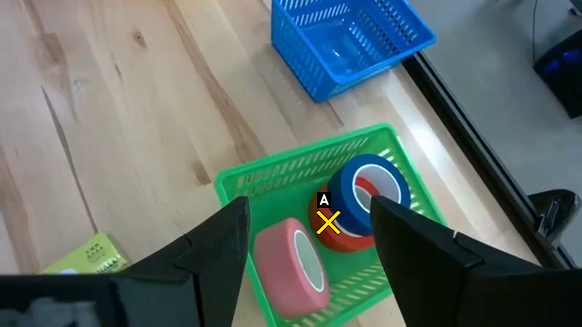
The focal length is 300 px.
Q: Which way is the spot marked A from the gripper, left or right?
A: right
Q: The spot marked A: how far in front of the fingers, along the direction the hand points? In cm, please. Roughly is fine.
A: 10
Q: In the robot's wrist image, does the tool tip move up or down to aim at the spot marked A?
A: down
